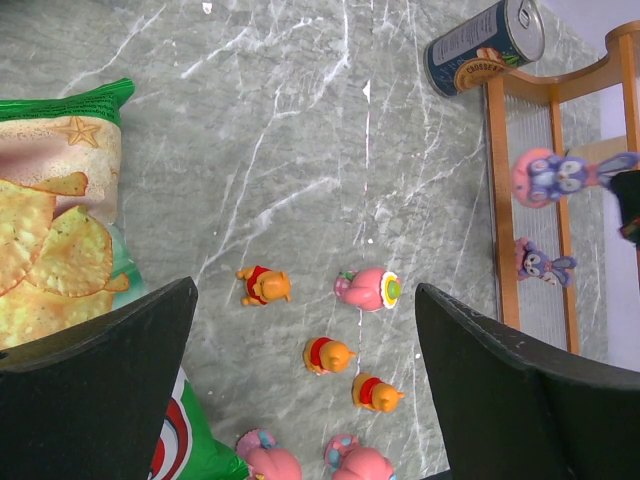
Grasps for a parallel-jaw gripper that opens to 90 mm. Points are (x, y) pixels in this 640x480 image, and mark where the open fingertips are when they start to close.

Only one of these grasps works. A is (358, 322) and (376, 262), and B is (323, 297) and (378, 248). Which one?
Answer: A

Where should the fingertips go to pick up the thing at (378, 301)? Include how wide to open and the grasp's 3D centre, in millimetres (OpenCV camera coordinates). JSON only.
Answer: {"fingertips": [[362, 320], [365, 258]], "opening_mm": 58, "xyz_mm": [42, 43, 362]}

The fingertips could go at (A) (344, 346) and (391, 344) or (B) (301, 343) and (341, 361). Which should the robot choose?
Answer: B

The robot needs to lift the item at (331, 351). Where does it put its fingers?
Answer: [[299, 391], [339, 319]]

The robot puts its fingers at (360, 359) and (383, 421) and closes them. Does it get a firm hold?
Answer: Yes

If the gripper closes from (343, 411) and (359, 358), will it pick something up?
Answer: No

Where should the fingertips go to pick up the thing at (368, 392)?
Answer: [[362, 418], [378, 366]]

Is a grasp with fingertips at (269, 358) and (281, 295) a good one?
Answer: No

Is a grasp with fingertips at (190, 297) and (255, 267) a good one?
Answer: No

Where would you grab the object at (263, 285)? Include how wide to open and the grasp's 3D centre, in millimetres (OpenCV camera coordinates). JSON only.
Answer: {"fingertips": [[257, 318], [262, 254]], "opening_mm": 52, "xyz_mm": [-48, 35, 317]}

